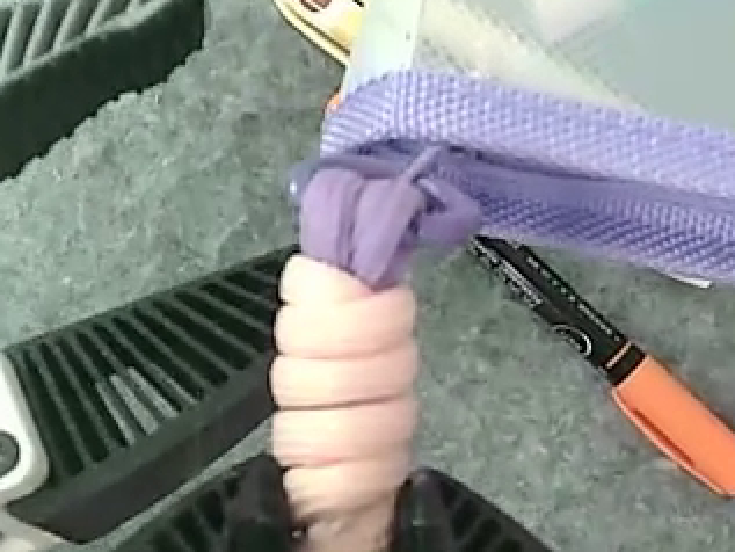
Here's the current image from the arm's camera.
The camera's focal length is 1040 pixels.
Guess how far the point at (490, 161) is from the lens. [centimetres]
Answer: 14.9
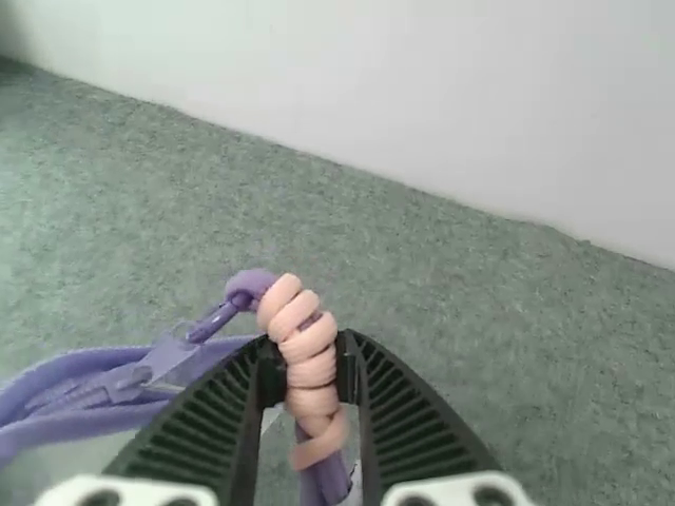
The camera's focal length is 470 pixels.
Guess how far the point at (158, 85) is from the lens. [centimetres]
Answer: 50.3
